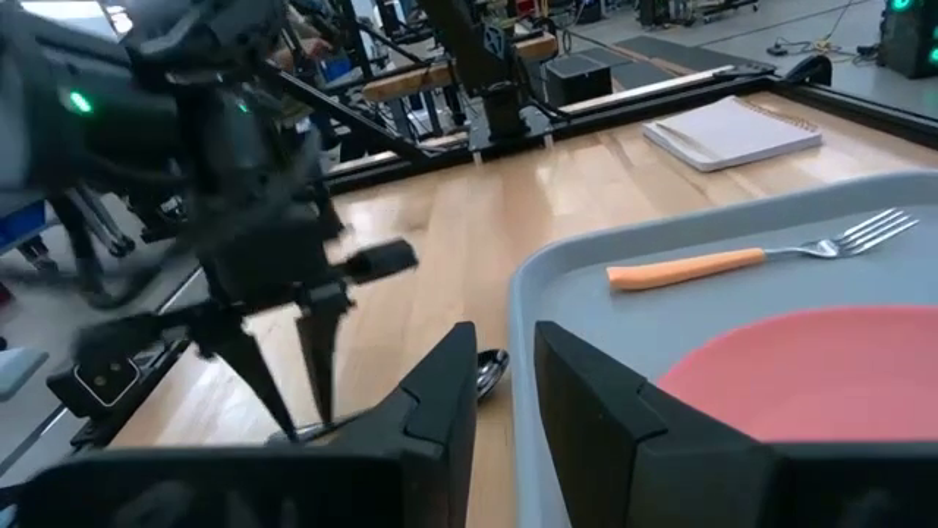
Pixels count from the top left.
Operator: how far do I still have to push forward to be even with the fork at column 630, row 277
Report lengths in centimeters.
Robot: I'd say 22.3 centimeters.
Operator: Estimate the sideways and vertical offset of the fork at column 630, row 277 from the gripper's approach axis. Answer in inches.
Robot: Go 4.2 inches right and 3.0 inches down.
